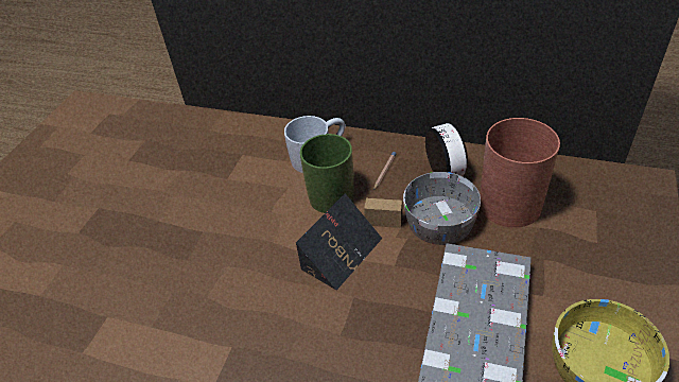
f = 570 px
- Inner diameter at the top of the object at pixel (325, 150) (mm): 70
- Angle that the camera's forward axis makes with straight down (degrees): 45
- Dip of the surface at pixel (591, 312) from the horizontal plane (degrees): 83
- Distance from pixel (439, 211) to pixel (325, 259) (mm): 195
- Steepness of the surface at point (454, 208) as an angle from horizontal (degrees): 0
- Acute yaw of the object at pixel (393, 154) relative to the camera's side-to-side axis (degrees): 66
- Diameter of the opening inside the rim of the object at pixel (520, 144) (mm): 90
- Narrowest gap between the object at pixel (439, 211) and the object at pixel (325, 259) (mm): 43
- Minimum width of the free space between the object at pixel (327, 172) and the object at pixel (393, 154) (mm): 31
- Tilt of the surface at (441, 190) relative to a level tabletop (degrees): 78
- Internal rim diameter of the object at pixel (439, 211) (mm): 105
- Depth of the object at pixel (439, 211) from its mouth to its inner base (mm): 44
